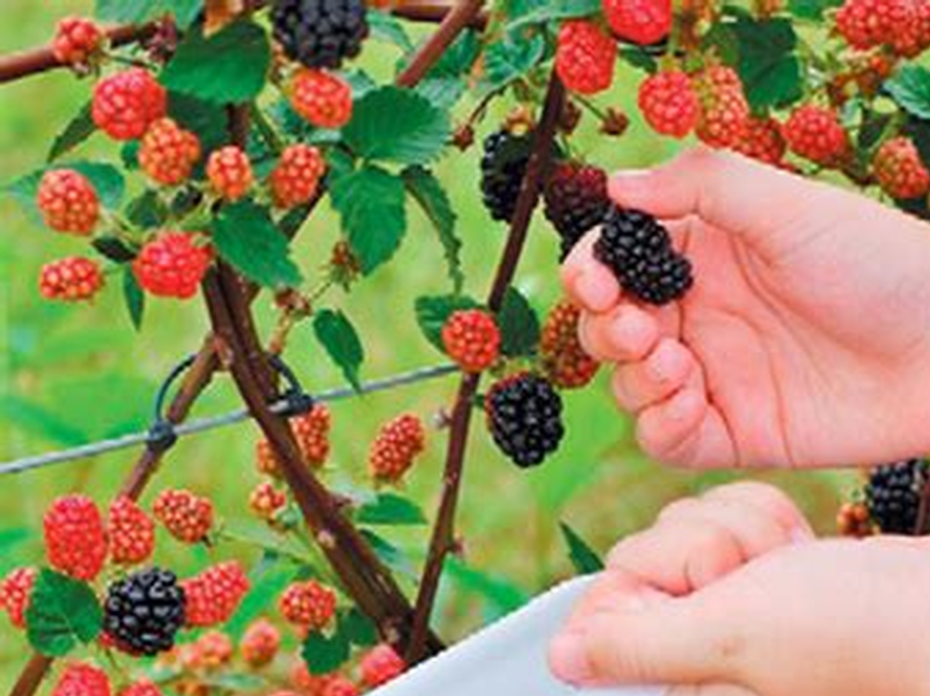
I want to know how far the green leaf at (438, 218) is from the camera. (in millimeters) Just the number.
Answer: 810
